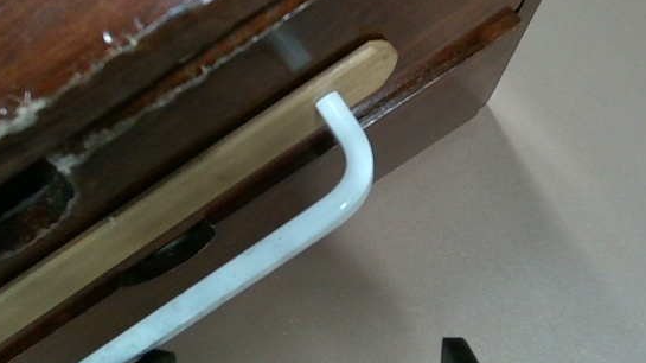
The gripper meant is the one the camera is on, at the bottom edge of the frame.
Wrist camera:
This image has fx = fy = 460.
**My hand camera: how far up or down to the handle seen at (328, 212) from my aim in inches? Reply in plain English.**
Should be 2.3 in up.

